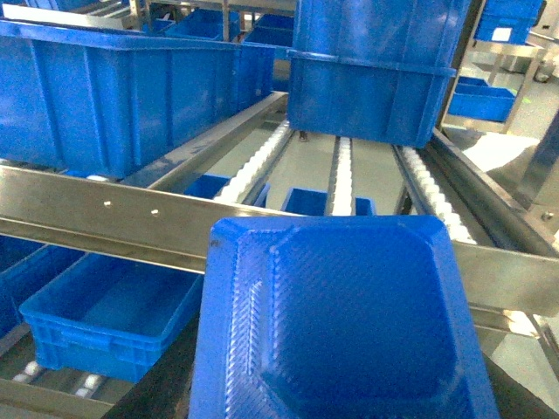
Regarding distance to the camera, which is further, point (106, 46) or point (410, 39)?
point (410, 39)

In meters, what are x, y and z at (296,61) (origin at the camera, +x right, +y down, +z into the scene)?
(0.020, -0.329, 0.735)

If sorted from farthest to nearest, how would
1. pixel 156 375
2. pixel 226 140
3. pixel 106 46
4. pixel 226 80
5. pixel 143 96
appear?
pixel 226 80 → pixel 226 140 → pixel 143 96 → pixel 106 46 → pixel 156 375

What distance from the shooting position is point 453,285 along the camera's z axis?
0.064 metres

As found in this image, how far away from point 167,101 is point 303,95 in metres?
0.352

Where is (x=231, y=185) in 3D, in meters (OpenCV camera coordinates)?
(-0.077, -0.045, 0.487)

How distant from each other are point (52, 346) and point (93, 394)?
0.435ft

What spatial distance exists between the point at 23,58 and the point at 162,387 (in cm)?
48.3

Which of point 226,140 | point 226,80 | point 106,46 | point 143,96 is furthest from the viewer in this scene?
point 226,80

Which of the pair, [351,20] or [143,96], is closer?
[143,96]

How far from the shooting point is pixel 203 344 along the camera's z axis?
0.068 metres

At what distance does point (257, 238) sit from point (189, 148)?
1.606 feet

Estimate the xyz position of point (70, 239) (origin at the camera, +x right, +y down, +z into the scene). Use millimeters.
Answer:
(-267, 26, 434)

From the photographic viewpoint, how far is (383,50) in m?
0.710

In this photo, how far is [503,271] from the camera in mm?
361

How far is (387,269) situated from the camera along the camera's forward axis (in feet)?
0.216

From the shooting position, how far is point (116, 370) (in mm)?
746

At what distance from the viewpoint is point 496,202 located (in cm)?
49.1

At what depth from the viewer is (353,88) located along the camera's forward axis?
75.1cm

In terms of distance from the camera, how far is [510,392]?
6.8 cm

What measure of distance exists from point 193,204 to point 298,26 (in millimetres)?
517

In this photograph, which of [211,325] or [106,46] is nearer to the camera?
[211,325]

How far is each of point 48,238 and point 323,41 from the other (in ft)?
2.008
